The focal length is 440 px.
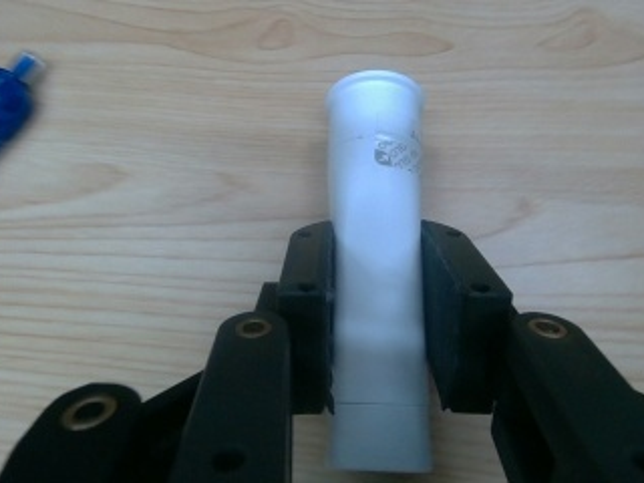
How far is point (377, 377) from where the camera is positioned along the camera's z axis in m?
0.083

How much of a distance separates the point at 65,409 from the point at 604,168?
0.140m

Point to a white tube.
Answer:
[373, 129]

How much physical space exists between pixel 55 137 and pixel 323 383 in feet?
0.383

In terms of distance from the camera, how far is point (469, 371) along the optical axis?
0.248ft

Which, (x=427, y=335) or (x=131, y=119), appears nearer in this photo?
(x=427, y=335)

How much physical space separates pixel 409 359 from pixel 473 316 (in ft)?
0.058

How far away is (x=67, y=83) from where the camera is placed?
0.477 feet

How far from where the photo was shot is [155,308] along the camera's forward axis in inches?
4.49

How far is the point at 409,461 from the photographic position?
0.257 feet

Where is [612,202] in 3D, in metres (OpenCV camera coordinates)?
(0.082, -0.011, 0.120)

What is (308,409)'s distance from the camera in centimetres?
8.0

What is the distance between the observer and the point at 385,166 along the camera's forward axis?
9.4cm

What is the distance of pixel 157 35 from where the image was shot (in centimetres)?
15.2

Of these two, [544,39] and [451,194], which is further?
[544,39]

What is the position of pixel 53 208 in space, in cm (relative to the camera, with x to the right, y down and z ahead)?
(-7.7, -1.0, 12.7)

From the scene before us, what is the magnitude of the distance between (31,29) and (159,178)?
0.274ft

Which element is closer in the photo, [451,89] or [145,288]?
[145,288]
